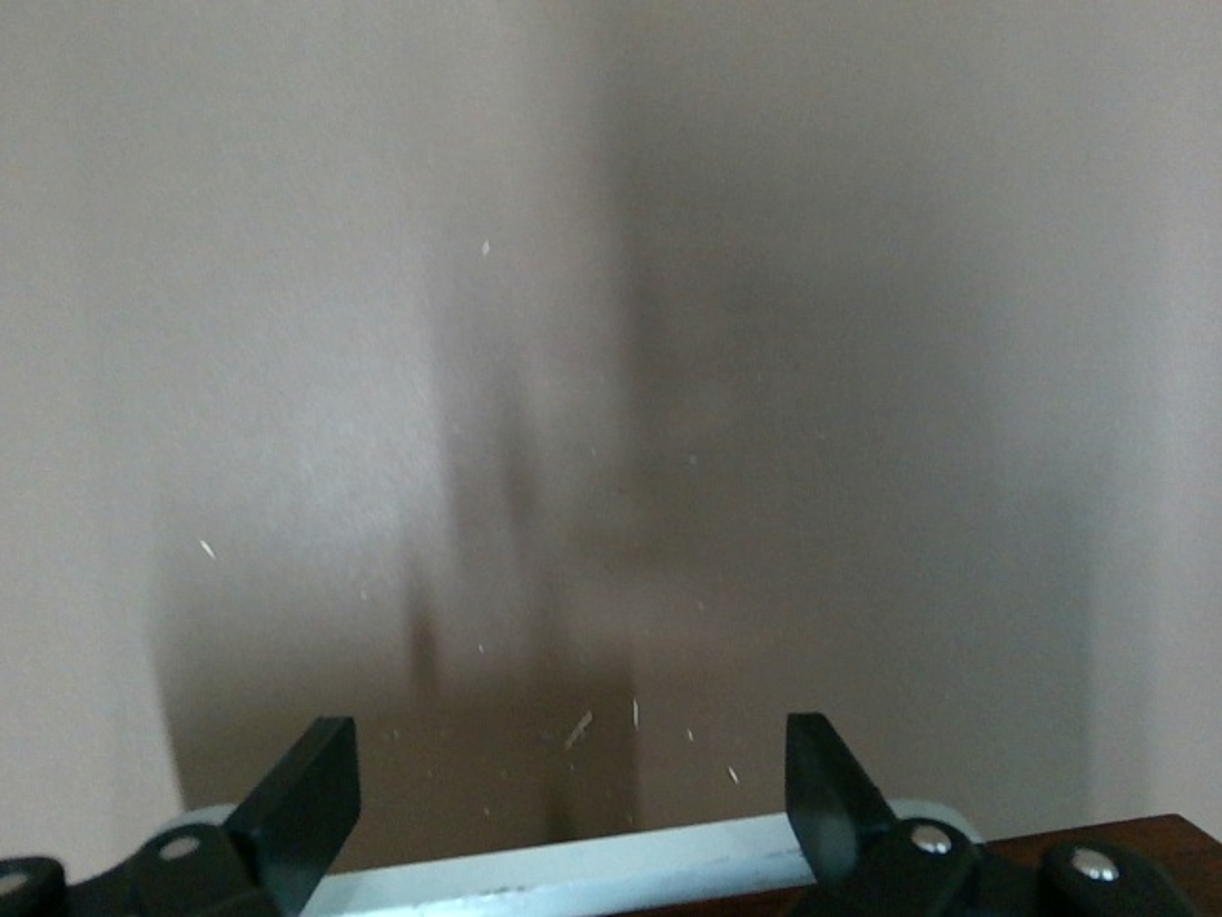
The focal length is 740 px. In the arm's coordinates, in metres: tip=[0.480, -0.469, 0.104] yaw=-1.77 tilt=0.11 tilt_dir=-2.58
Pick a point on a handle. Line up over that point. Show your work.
Handle: at (575, 866)
Where the gripper would land: (566, 586)
Offset right in the image ≈ 0.001 m
Offset up in the image ≈ -0.014 m
Image right, in the arm's axes = (cos(yaw), sin(yaw)) = (cos(-1.77), sin(-1.77)) = (-0.198, -0.980)
Image up, in the arm's axes = (-sin(yaw), cos(yaw)) = (0.980, -0.198)
Move = offset right × image right + offset up × image up = 0.001 × (-0.198, -0.980) + (-0.014) × (0.980, -0.198) = (-0.014, 0.002) m
Target = tip + move = (0.480, -0.469) + (-0.014, 0.002) = (0.466, -0.467) m
Length of the move = √((-0.014)² + 0.002²) = 0.014 m
Lined up already (within 0.02 m)? 0.014 < 0.02, so yes
